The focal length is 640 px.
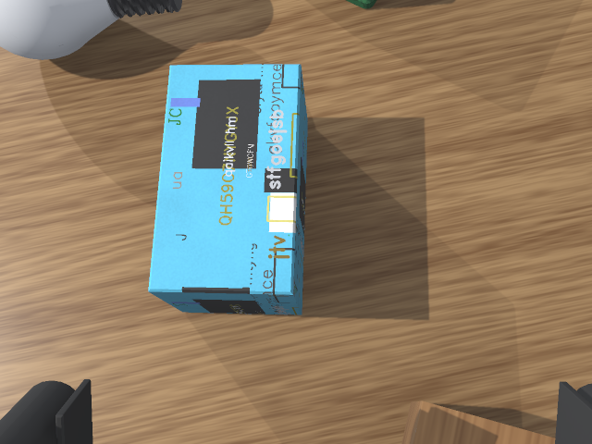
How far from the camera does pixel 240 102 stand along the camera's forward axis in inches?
8.64

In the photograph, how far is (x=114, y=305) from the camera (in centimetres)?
25.2

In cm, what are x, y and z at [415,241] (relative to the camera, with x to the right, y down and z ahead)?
(4.7, 0.8, 25.1)

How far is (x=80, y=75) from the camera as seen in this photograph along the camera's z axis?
0.282 metres

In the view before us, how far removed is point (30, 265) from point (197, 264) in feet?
0.307

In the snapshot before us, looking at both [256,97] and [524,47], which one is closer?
[256,97]

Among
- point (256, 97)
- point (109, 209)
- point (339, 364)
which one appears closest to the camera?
point (256, 97)

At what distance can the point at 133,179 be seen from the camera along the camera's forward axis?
10.49 inches

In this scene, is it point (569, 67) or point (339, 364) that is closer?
point (339, 364)

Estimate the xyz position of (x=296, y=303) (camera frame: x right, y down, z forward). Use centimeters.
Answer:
(0.0, 2.8, 21.8)

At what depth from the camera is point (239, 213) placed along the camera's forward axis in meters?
0.208

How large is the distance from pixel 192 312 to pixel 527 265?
0.426 ft

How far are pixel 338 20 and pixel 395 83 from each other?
0.039 meters

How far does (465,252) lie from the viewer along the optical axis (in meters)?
0.249

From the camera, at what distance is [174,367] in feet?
0.801

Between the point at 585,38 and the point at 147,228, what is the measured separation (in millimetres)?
199

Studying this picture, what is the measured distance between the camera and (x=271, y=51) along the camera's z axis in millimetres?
279
